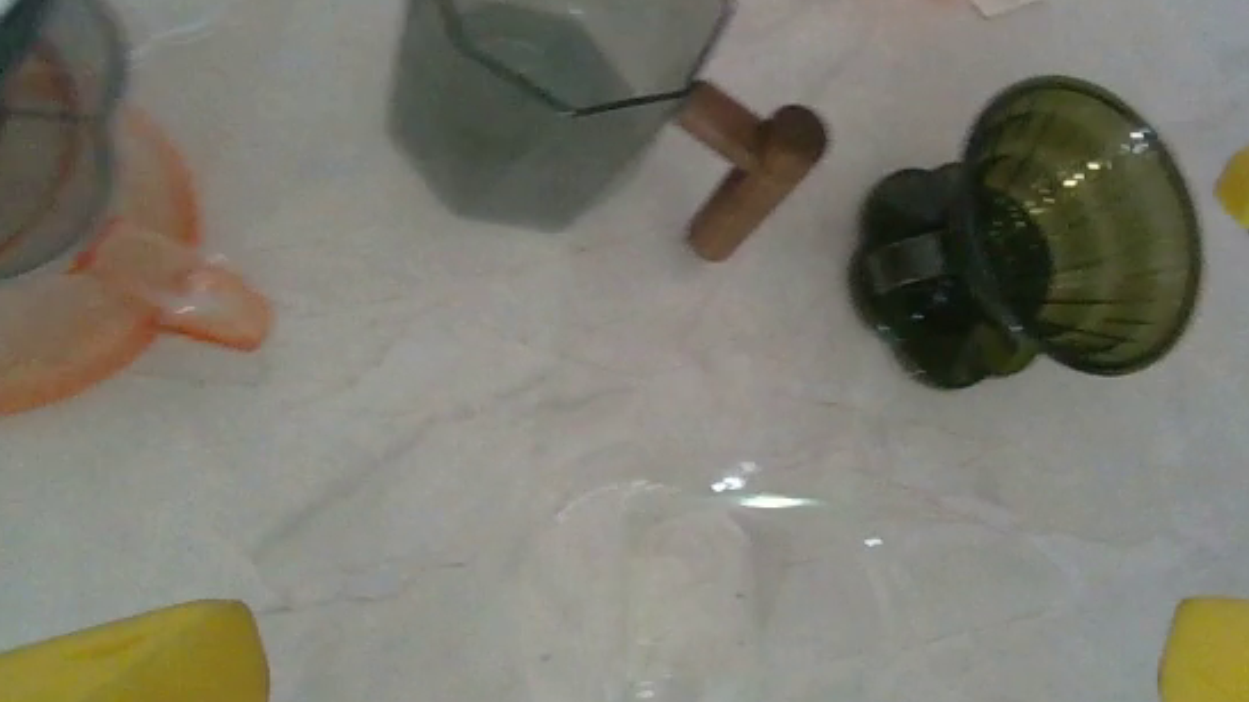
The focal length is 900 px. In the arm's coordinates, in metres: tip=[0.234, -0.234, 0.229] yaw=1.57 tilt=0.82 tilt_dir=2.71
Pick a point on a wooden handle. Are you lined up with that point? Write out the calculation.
Wooden handle: pixel (756, 170)
Going straight down, the gripper lands at: (437, 590)
Offset right in the picture ≈ 0.072 m
Offset up in the picture ≈ 0.120 m
Picture right, in the arm's axes = (cos(yaw), sin(yaw)) = (cos(1.57), sin(1.57)) = (0.001, 1.000)
Picture up, in the arm's axes = (-sin(yaw), cos(yaw)) = (-1.000, 0.001)
Move = offset right · picture right + offset up · picture up = 0.072 · (0.001, 1.000) + 0.120 · (-1.000, 0.001) = (-0.120, 0.072) m
Target = tip + move = (0.234, -0.234) + (-0.120, 0.072) = (0.114, -0.162) m
Distance to move = √((-0.120)² + 0.072²) = 0.140 m
Lined up (within 0.02 m)? 0.140 ≥ 0.02, so no
